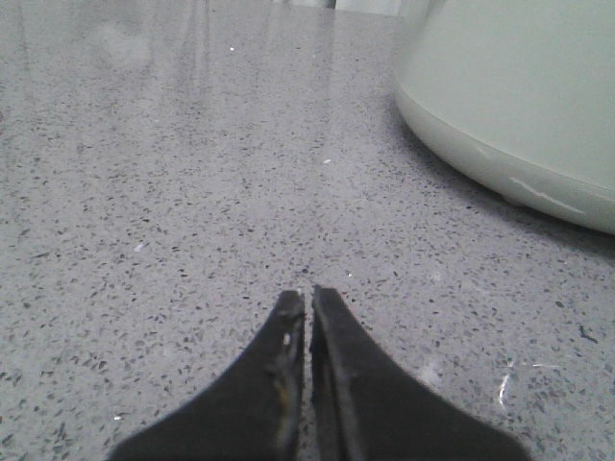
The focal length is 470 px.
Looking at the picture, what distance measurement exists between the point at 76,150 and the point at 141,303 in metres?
0.121

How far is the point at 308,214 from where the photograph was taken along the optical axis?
0.752 feet

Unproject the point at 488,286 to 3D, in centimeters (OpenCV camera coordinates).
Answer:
(7.6, 3.2, 20.1)

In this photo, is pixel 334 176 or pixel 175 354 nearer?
pixel 175 354

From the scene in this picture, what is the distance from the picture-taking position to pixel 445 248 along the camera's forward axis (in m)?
0.220

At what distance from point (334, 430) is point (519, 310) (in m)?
0.148

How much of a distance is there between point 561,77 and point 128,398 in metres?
0.199

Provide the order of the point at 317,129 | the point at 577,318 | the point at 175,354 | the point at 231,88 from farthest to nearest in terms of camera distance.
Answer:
the point at 231,88, the point at 317,129, the point at 577,318, the point at 175,354

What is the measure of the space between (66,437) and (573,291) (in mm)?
196

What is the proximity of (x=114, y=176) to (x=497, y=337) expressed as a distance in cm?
18.8

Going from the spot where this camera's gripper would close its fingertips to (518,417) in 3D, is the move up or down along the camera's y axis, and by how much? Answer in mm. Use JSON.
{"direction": "down", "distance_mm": 33}

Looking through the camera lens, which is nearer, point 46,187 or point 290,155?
point 46,187

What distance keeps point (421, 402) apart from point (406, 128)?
0.282 metres

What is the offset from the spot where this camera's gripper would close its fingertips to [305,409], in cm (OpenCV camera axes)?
(-0.1, 2.8, 3.0)

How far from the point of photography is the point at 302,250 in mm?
208

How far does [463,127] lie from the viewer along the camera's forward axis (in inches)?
9.17

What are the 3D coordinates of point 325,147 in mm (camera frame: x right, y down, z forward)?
(10, -39, 290)

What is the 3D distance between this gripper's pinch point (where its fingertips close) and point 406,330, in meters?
0.071

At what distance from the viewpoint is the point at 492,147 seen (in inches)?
8.81

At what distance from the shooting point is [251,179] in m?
0.250

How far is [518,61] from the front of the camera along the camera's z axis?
0.204 m

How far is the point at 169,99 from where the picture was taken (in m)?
0.322

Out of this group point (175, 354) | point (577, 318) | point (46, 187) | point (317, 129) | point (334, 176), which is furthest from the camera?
point (317, 129)

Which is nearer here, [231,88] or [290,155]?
[290,155]

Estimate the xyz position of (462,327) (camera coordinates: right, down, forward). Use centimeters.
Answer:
(5.9, 4.4, 18.1)

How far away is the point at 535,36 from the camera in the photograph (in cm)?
19.6

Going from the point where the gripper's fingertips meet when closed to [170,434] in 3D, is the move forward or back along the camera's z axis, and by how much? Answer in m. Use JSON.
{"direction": "back", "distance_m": 0.060}
